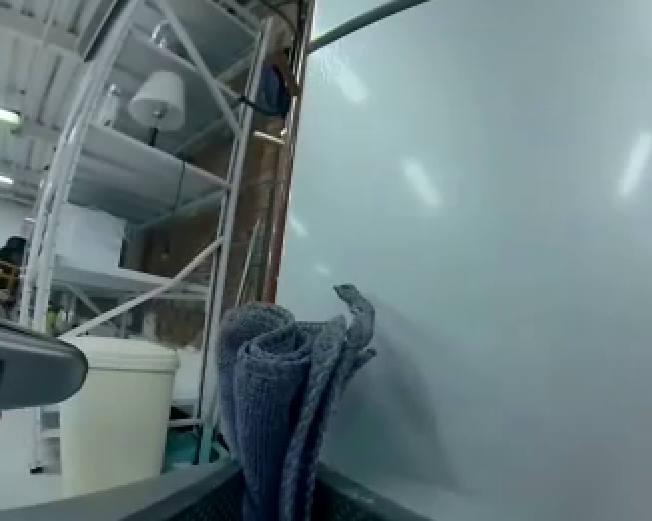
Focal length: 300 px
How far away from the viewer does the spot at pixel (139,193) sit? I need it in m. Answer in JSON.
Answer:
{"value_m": 1.173}
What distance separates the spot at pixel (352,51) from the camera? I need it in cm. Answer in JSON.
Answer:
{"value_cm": 17.1}
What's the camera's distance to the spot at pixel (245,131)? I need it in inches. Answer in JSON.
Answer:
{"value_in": 47.1}
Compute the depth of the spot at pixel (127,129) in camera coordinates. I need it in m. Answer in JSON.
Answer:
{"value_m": 1.347}
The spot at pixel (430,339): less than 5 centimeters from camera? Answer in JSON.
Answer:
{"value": false}
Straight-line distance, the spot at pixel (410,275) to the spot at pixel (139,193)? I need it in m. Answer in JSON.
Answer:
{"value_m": 1.376}
